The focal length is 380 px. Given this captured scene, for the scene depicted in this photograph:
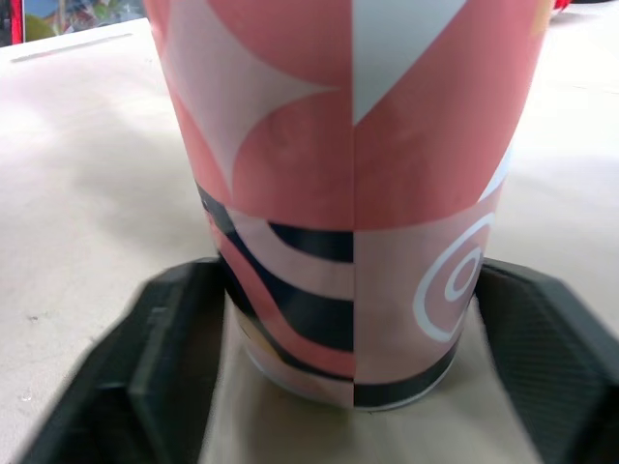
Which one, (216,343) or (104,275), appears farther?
(104,275)

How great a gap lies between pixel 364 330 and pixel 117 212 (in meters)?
0.150

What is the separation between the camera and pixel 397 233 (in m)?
0.060

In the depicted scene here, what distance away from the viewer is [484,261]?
89mm

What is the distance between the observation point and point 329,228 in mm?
60

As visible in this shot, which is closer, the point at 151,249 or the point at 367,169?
the point at 367,169

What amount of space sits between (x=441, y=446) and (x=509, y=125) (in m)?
0.068

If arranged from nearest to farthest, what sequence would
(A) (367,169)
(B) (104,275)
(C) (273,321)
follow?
(A) (367,169) → (C) (273,321) → (B) (104,275)

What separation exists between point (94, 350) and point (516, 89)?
0.079 metres

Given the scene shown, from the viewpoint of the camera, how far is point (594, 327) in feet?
0.202

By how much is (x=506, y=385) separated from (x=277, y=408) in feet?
0.174

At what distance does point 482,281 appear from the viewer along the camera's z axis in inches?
3.42

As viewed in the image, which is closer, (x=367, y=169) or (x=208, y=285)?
(x=367, y=169)

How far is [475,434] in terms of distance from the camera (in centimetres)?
8.3

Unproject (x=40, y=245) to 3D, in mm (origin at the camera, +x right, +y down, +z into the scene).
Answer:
(-120, 5, 165)

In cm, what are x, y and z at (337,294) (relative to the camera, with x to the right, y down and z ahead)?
(0.4, 1.1, 6.7)

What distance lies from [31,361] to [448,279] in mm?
125

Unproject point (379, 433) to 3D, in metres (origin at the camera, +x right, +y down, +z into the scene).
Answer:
(0.016, 0.046, 0.087)

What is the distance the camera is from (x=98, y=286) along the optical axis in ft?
0.457

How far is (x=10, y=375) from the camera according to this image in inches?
4.42

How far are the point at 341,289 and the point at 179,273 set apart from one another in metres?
0.034

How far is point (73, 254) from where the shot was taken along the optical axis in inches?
6.17

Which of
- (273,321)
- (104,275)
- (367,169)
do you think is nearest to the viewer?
(367,169)
